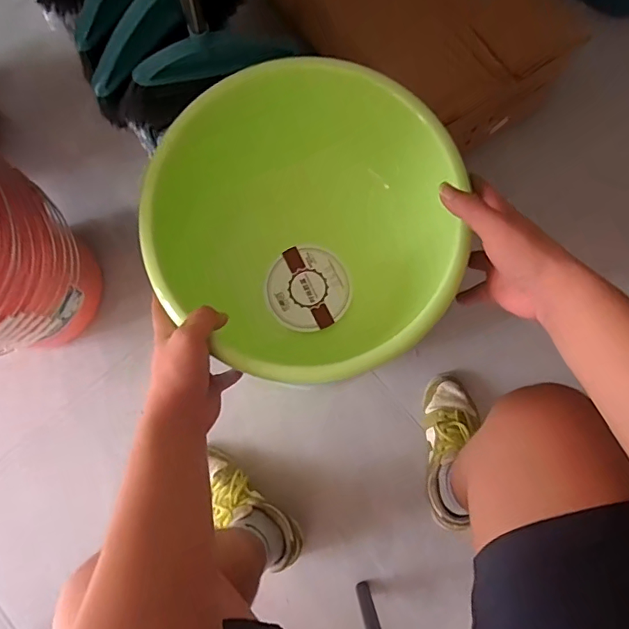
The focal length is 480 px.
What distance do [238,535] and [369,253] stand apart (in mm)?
408

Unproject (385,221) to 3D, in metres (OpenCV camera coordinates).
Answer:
(0.079, -0.104, 0.533)

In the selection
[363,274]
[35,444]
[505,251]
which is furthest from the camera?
[35,444]

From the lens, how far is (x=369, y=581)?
0.863 m

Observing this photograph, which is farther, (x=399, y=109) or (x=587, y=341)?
(x=399, y=109)

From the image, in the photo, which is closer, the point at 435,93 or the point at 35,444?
the point at 435,93

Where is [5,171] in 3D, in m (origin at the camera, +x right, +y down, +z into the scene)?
(-0.397, -0.184, 0.615)

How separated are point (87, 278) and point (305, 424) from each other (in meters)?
0.507

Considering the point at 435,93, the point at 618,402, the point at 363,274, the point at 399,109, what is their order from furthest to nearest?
the point at 435,93 → the point at 363,274 → the point at 399,109 → the point at 618,402

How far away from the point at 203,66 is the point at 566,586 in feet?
2.466

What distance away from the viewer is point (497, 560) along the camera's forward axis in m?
0.436

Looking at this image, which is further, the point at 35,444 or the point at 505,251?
the point at 35,444

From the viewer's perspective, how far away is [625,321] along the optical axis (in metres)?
0.334

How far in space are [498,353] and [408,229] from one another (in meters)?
0.449

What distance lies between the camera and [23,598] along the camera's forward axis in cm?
87.5

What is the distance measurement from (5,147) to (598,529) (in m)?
1.217

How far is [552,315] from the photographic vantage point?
37.2 cm

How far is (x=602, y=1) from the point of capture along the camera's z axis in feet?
3.108

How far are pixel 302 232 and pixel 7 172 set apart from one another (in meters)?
0.401

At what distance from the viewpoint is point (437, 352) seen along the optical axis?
0.929 metres

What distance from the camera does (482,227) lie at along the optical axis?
0.389m

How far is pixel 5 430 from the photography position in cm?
92.6

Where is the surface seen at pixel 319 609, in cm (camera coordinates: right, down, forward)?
(0.9, 52.8, 85.6)
